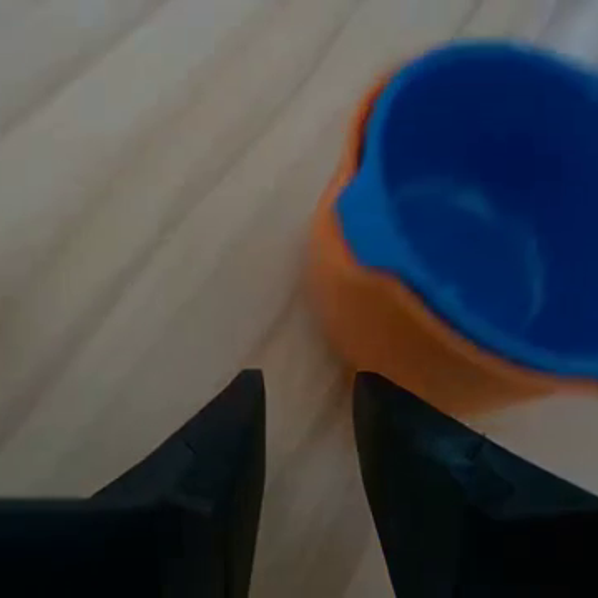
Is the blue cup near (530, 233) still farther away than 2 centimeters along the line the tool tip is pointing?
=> yes
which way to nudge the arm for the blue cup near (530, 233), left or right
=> Right, no doubt.
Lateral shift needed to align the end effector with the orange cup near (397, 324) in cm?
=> Probably 1.6 centimeters to the right.
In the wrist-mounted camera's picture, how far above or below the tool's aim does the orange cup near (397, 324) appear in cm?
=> You need 1.4 centimeters up.
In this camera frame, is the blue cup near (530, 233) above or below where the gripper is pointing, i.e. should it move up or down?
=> Up, in its own frame.
